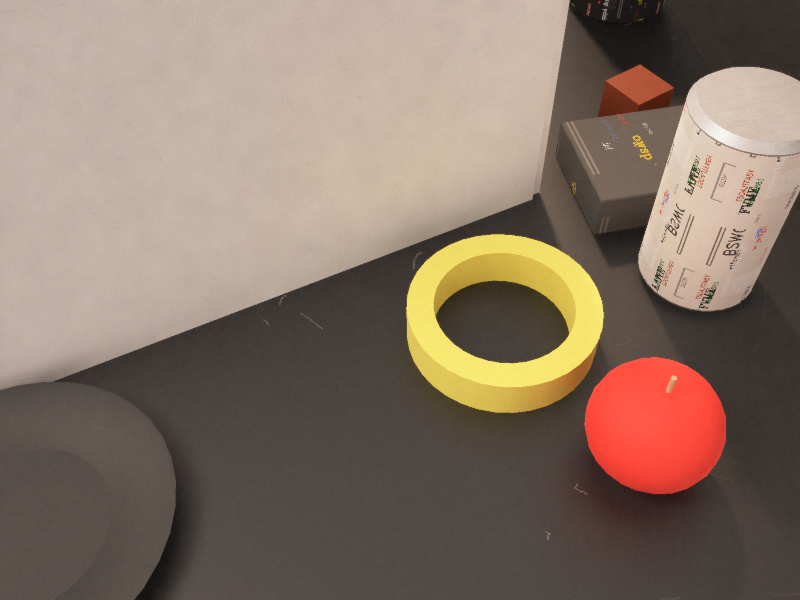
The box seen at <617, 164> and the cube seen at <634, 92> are 7.0cm apart.
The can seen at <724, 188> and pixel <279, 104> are 21.6cm apart.
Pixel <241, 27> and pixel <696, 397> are 25.4cm apart.
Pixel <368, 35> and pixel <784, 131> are 19.6cm apart.
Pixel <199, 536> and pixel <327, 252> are 17.1cm apart.
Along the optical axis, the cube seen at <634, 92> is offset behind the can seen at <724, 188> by 14.9cm.
